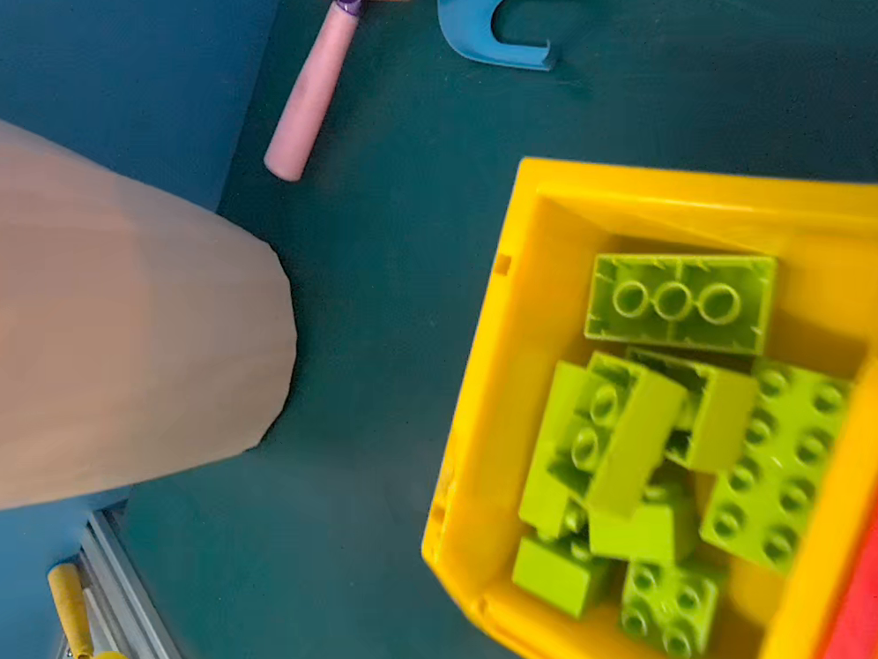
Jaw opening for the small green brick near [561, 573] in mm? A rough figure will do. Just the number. 35
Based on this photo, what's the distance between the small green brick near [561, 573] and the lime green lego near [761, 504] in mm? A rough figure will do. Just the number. 75
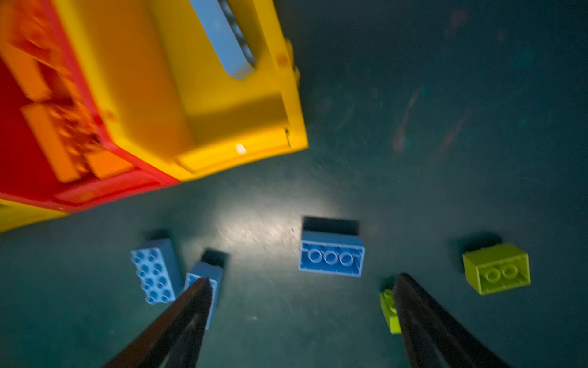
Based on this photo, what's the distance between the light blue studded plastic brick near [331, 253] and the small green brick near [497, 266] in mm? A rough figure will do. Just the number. 169
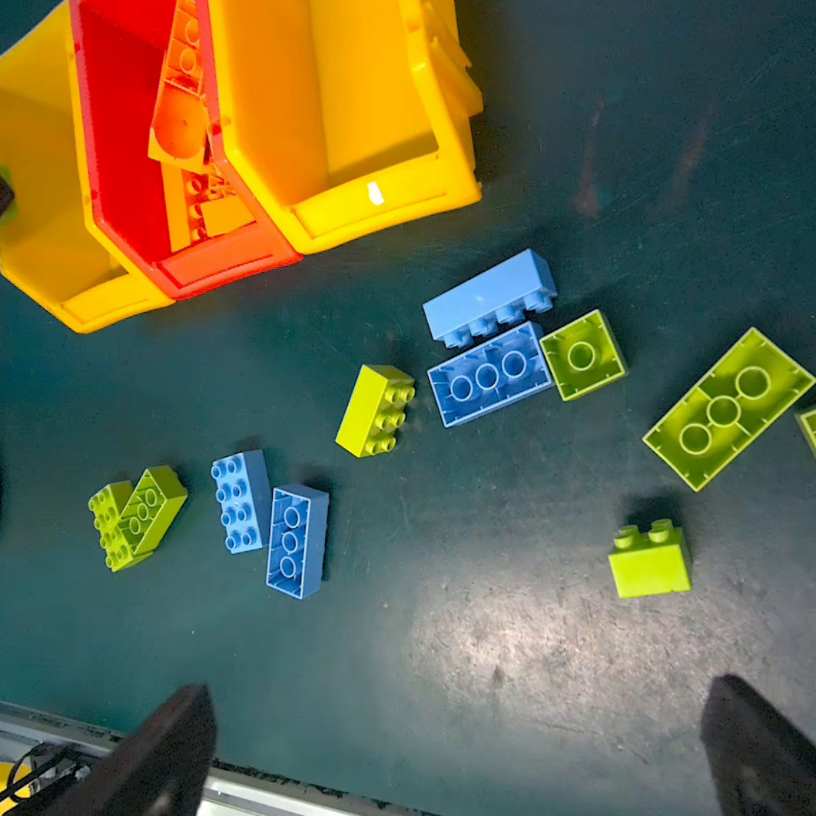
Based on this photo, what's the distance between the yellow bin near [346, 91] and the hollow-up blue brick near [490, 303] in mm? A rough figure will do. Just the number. 174
